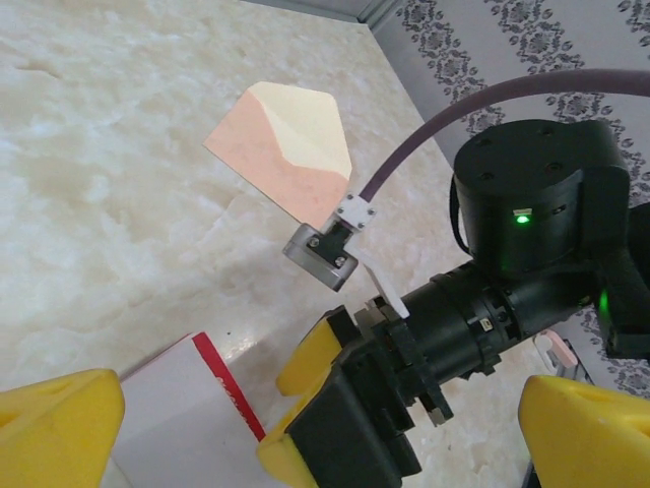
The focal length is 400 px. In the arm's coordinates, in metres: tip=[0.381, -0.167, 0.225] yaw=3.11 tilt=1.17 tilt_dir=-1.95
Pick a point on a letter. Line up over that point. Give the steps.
Letter: at (188, 408)
Spot straight below the gripper: (93, 460)
Error right in the image ≈ 0.050 m
Error up in the image ≈ 0.036 m
Image right, in the arm's axes = (cos(yaw), sin(yaw)) = (cos(3.11), sin(3.11)) = (-1.000, 0.032)
Image up, in the arm's axes = (-sin(yaw), cos(yaw)) = (-0.032, -1.000)
Move = error right * image right + error up * image up = 0.050 * (-1.000, 0.032) + 0.036 * (-0.032, -1.000) = (-0.051, -0.034) m
Goal = tip + move = (0.381, -0.167) + (-0.051, -0.034) = (0.330, -0.201) m
Distance to move = sqrt((-0.051)^2 + (-0.034)^2) = 0.061 m
Lined up to begin with (within 0.02 m)? 0.061 >= 0.02, so no
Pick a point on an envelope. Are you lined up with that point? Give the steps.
Envelope: at (285, 142)
Spot straight below the gripper: (93, 460)
Error right in the image ≈ 0.104 m
Error up in the image ≈ 0.328 m
Image right, in the arm's axes = (cos(yaw), sin(yaw)) = (cos(3.11), sin(3.11)) = (-1.000, 0.032)
Image up, in the arm's axes = (-sin(yaw), cos(yaw)) = (-0.032, -1.000)
Move = error right * image right + error up * image up = 0.104 * (-1.000, 0.032) + 0.328 * (-0.032, -1.000) = (-0.114, -0.325) m
Goal = tip + move = (0.381, -0.167) + (-0.114, -0.325) = (0.267, -0.492) m
Distance to move = sqrt((-0.114)^2 + (-0.325)^2) = 0.344 m
Lined up (within 0.02 m)? 0.344 >= 0.02, so no
